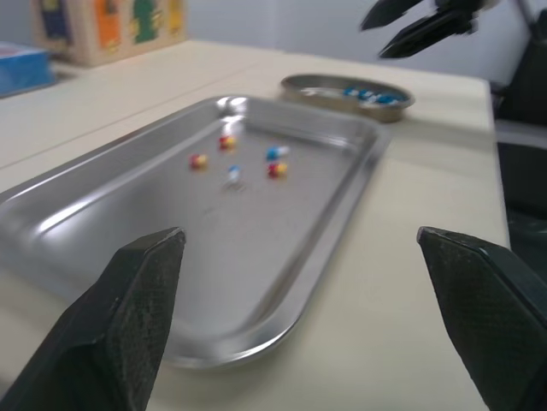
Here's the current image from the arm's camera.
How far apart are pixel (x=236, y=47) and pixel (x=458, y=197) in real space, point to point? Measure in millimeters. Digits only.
645
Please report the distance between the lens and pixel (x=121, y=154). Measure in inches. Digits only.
11.6
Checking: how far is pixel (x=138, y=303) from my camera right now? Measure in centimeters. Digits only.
6.7
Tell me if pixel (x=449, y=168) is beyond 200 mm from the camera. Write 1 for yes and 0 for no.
1
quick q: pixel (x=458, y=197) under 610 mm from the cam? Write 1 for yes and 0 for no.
1
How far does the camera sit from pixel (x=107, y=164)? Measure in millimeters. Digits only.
282
